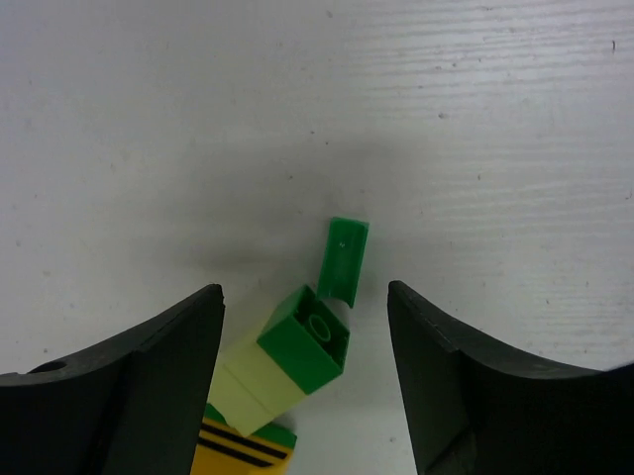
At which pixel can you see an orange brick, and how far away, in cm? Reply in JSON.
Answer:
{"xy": [238, 453], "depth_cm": 17.9}

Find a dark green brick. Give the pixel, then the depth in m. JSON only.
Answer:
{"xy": [307, 338], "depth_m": 0.150}

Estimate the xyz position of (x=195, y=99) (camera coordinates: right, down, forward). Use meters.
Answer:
(-0.051, -0.059, 0.162)

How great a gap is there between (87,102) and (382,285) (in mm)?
153

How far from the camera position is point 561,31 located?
0.444 ft

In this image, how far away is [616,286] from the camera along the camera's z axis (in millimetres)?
157

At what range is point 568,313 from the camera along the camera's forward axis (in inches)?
6.43

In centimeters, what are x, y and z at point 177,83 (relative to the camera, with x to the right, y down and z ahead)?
(-5.9, -6.5, 16.2)

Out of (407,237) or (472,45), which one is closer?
(472,45)

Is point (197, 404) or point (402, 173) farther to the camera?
point (402, 173)

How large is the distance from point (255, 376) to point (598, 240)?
148 millimetres

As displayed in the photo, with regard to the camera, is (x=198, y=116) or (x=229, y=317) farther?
(x=229, y=317)

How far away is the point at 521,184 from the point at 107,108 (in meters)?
0.18

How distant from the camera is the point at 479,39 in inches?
5.51

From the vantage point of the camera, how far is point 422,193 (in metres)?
0.16

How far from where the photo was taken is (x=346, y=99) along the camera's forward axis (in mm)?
153

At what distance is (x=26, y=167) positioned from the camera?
0.606 ft

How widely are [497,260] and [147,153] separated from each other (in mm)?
158

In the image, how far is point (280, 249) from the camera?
0.18 meters

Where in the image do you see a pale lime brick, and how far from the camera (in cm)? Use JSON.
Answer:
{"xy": [253, 381], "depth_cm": 16.0}
